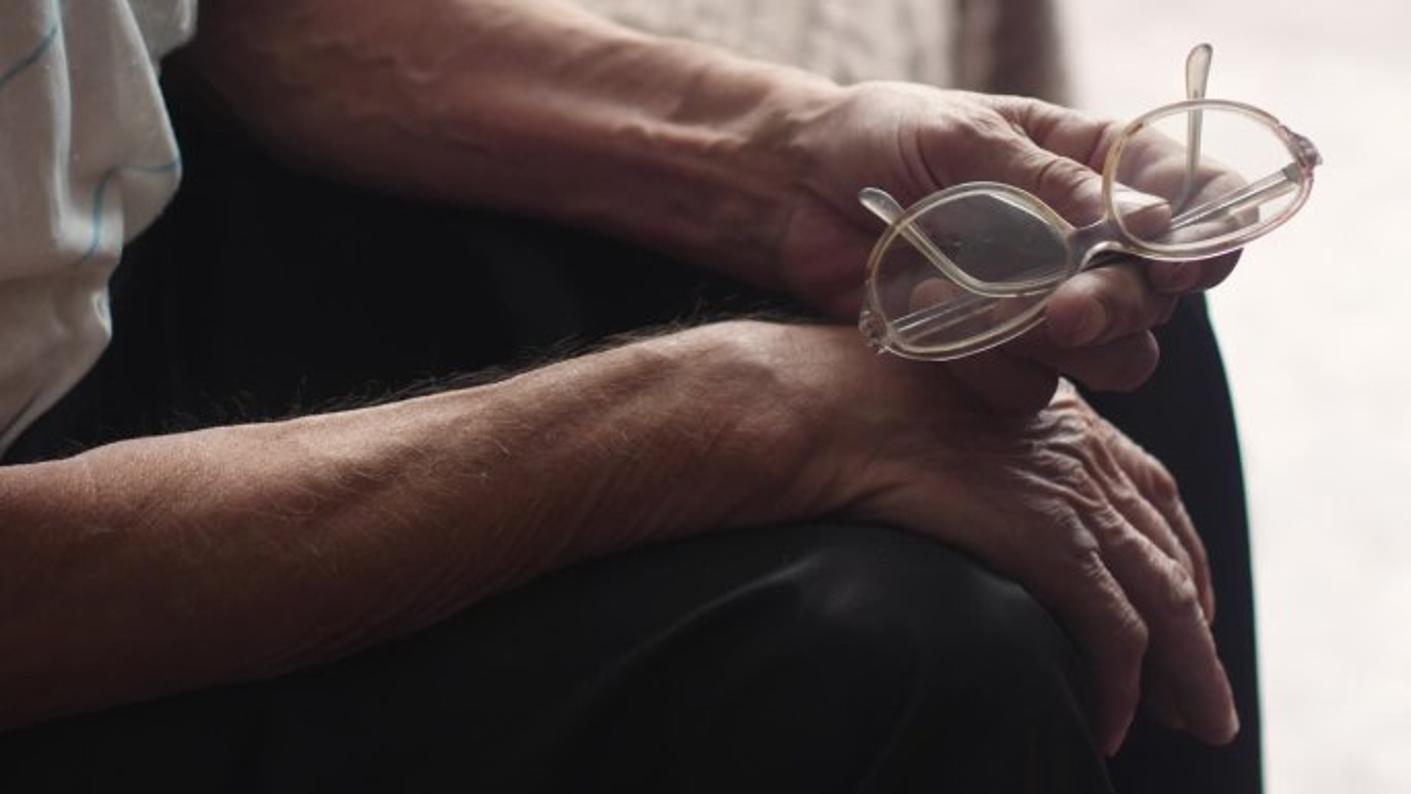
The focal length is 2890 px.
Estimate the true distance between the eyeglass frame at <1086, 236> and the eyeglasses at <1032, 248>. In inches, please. 0.6 in
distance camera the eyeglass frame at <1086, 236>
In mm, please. 779 mm
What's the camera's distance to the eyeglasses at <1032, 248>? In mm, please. 787 mm
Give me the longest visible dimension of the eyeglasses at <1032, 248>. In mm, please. 131 mm
